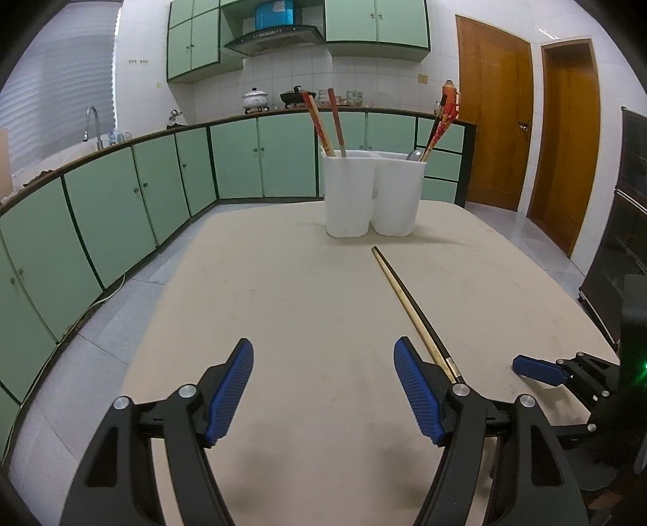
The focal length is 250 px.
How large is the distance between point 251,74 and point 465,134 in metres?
2.00

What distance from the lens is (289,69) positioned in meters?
1.69

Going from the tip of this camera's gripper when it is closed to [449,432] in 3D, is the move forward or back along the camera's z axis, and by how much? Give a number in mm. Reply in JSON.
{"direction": "back", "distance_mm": 73}

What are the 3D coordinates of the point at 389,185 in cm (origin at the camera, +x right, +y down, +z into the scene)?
(9.1, -12.5, 31.9)

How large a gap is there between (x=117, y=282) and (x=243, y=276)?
1.35 meters

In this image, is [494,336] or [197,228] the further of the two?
[197,228]

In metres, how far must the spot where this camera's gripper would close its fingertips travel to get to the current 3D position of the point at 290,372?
0.07

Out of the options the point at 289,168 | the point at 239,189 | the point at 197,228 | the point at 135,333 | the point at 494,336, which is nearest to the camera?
the point at 494,336

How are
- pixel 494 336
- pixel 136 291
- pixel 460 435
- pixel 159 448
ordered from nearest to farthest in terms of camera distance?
pixel 460 435
pixel 159 448
pixel 494 336
pixel 136 291

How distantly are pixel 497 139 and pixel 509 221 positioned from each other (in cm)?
82.3

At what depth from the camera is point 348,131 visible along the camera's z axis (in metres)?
1.55

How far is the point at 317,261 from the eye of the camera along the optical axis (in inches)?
12.28

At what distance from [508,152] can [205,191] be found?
2.87m

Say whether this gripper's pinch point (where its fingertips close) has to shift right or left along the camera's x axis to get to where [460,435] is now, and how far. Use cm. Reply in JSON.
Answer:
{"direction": "right", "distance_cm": 3.9}

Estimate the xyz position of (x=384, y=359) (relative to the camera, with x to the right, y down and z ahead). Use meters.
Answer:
(0.050, 0.069, 0.192)

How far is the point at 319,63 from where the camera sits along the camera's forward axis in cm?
162.7

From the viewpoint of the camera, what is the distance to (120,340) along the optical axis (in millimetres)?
785

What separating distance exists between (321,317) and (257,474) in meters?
0.15

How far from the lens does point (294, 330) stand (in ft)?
0.72

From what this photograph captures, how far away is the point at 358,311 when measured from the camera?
23.9cm

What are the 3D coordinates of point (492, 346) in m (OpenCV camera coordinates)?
(0.163, 0.068, 0.191)

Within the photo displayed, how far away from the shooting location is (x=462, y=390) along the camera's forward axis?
0.07m

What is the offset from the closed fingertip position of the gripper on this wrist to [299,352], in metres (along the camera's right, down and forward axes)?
(-0.020, 0.029, 0.070)

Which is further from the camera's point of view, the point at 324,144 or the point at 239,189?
the point at 239,189

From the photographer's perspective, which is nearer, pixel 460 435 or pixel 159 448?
pixel 460 435

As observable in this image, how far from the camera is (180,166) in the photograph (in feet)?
4.76

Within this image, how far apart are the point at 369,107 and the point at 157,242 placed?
1694 mm
